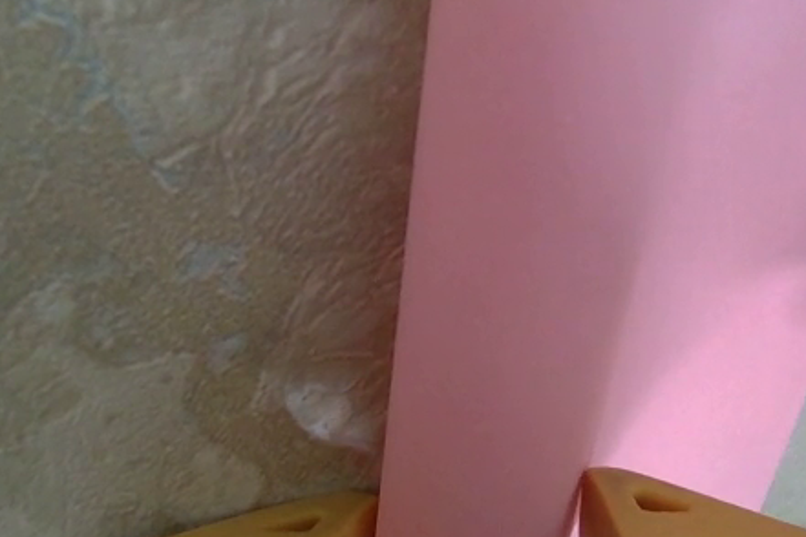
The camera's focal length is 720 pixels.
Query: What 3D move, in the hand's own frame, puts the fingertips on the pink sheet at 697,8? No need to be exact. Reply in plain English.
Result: The fingertips need to go 2 cm right, 6 cm up and 1 cm forward.
